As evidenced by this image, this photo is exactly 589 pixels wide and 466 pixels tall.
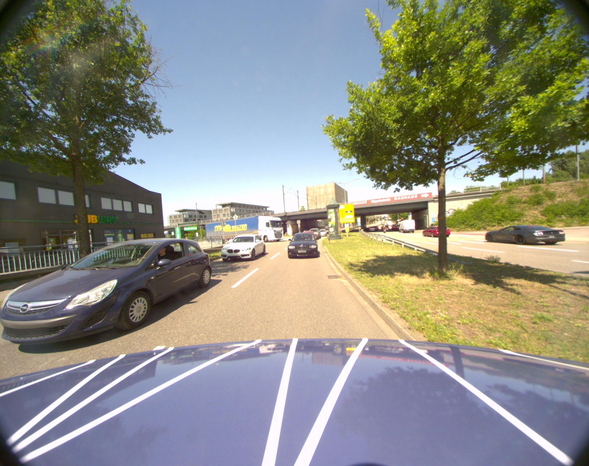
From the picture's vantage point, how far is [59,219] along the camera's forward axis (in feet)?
48.3

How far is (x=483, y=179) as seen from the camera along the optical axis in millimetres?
4492

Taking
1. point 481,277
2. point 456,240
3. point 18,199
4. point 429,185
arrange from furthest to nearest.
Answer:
point 456,240
point 18,199
point 429,185
point 481,277

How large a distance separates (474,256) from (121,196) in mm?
28455

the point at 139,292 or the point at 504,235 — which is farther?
the point at 504,235

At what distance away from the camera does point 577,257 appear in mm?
9350

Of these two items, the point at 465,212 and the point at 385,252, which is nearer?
the point at 385,252

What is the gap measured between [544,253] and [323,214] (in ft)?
155

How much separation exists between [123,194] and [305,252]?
2057 cm

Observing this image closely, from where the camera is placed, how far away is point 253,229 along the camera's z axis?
32.4m

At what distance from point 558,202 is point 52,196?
5649cm

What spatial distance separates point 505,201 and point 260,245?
42758mm

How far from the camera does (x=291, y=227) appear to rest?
62.6m

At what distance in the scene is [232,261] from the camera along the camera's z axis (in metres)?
11.9

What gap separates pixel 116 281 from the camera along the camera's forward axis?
339cm

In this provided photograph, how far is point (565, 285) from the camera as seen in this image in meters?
4.92

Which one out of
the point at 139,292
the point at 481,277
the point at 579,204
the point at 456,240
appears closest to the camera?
the point at 139,292

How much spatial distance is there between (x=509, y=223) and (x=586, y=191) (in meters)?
12.7

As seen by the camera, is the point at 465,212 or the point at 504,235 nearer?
the point at 504,235

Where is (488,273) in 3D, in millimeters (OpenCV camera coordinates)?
(5999, 1195, 6444)

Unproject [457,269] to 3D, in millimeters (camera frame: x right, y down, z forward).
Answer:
(5725, 1183, 7293)

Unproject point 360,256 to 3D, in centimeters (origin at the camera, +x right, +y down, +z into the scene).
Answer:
(349, 114, 1123)

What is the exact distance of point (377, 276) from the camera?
6.50 m
